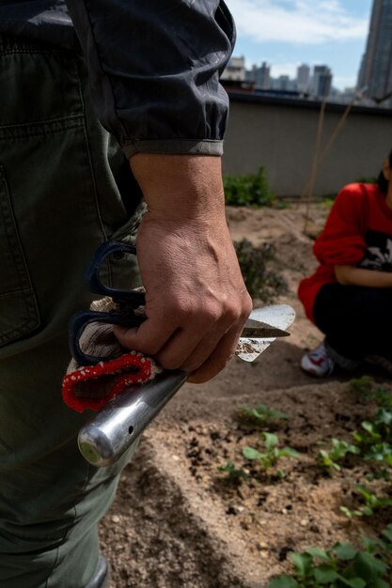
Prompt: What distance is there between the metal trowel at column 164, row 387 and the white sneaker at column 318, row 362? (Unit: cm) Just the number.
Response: 183.7

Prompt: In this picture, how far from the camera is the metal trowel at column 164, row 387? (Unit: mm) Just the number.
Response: 998

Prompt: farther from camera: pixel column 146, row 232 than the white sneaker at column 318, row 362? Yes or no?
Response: no

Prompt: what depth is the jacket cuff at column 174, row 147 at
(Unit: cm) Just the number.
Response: 99.5

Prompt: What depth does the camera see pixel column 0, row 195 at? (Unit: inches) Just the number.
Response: 43.6

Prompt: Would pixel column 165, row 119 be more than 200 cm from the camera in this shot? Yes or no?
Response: no

